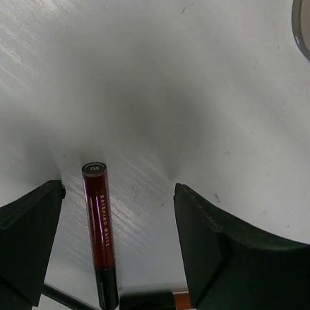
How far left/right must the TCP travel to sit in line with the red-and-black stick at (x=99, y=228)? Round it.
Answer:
1 cm to the left
